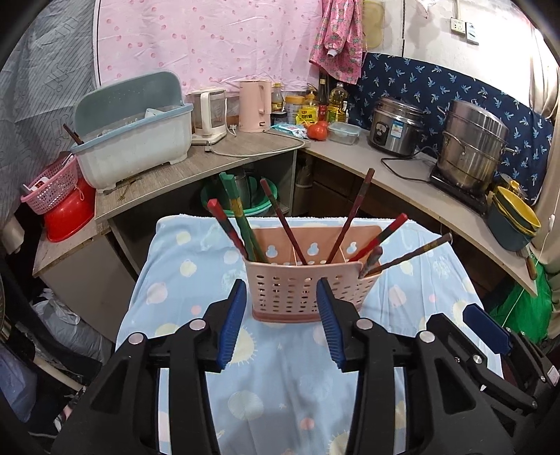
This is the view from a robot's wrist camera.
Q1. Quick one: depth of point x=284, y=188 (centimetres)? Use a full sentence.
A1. The camera sees point x=284, y=188 at a depth of 100.9 centimetres.

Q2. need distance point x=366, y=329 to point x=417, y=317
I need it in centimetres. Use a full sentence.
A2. Between point x=366, y=329 and point x=417, y=317, the distance is 34.5 centimetres.

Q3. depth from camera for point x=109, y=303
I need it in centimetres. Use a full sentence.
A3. Point x=109, y=303 sits 58.5 centimetres from the camera.

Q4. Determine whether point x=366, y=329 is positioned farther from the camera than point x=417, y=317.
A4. no

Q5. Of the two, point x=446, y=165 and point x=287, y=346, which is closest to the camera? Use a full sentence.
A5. Depth-wise, of point x=446, y=165 and point x=287, y=346, the nearer is point x=287, y=346.

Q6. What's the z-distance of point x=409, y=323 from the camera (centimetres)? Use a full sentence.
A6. Point x=409, y=323 lies at roughly 30.5 centimetres from the camera.

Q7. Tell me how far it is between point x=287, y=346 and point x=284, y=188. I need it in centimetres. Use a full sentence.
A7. The distance separating point x=287, y=346 and point x=284, y=188 is roughly 80.5 centimetres.

